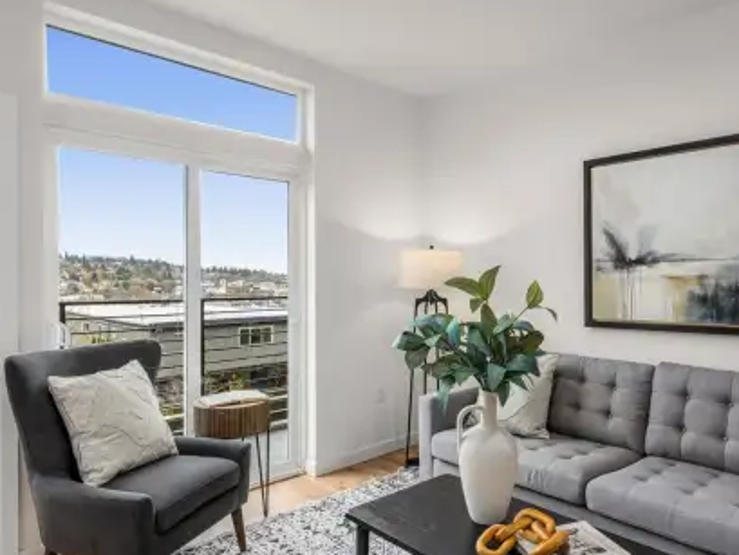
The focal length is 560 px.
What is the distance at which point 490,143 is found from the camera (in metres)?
3.92

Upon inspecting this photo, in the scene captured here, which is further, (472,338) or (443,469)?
(443,469)

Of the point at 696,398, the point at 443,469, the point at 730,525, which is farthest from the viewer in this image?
the point at 443,469

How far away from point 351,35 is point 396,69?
576mm

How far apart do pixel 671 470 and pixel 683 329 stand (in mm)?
826

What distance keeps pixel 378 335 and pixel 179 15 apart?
234cm

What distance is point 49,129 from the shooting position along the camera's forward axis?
9.46 ft

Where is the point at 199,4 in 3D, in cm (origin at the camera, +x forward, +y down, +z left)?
(304, -142, 87)

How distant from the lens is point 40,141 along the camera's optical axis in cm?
280

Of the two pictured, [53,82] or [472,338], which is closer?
[472,338]

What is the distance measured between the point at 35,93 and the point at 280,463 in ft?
8.13

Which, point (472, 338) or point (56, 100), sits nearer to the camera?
point (472, 338)

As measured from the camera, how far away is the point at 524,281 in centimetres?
368

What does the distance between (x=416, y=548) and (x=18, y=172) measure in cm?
236

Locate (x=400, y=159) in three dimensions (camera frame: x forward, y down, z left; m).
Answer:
(4.27, -0.89, -0.25)

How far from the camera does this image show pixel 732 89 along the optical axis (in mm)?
2719

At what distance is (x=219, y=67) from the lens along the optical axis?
11.4 feet

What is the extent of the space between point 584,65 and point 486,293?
85.3 inches

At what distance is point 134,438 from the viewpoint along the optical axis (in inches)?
99.7

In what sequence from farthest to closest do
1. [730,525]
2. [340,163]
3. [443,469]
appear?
[340,163], [443,469], [730,525]

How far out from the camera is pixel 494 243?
12.7ft

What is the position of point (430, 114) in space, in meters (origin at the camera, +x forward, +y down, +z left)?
(4.37, -1.27, -0.50)

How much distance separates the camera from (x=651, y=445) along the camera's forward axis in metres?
2.66
